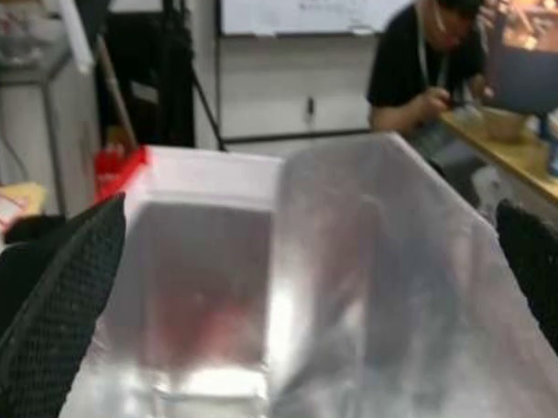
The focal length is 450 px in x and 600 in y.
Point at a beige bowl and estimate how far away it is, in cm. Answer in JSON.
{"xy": [504, 124], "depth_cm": 168.7}
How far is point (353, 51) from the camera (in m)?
2.920
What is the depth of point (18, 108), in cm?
151.6
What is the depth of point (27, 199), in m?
1.152
